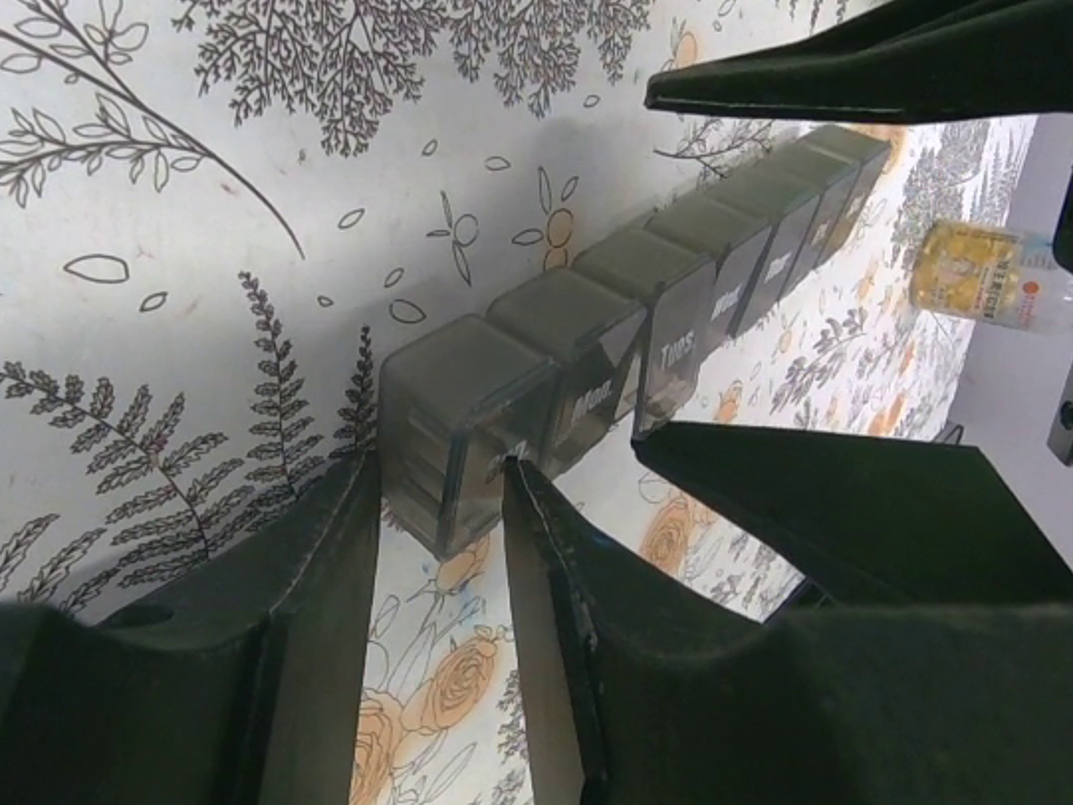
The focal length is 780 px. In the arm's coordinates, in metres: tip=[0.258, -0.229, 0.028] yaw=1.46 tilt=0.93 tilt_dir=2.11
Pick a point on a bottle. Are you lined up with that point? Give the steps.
Bottle: at (988, 274)
Where the gripper would land if lowered vertically: (439, 473)
Error right in the picture ≈ 0.383 m
Error up in the picture ≈ -0.022 m (as if seen from straight overhead; perspective puts the point's pixel above the landing spot)
Picture right, in the arm's axes = (cos(yaw), sin(yaw)) = (cos(1.46), sin(1.46)) = (0.111, 0.994)
Picture up, in the arm's axes = (-sin(yaw), cos(yaw)) = (-0.994, 0.111)
Move = error right × picture right + error up × picture up = 0.383 × (0.111, 0.994) + (-0.022) × (-0.994, 0.111) = (0.064, 0.378) m
Target = tip + move = (0.258, -0.229) + (0.064, 0.378) = (0.322, 0.149) m
Length of the move = √(0.064² + 0.378²) = 0.383 m
Lined up (within 0.02 m)? 0.383 ≥ 0.02, so no
